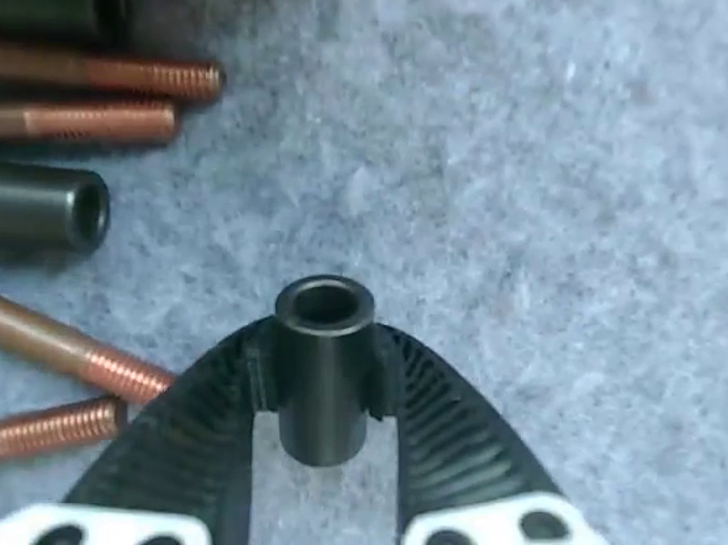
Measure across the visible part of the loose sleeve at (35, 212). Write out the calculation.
Actual size ≈ 1.9 cm
Endpoints: (34, 251), (38, 166)
Size in the image = √((38 - 34)² + (251 - 166)²) = 85 px
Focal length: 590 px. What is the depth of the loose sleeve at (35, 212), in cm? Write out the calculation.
Distance = focal length · actual size / size in the image = 590 · 1.9 / 85 = 13.2 cm
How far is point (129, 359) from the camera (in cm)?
13.6
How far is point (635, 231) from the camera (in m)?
0.14
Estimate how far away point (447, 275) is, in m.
0.14
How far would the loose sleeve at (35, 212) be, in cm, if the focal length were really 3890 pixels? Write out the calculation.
Distance = focal length · actual size / size in the image = 3890 · 1.9 / 85 = 87.0 cm
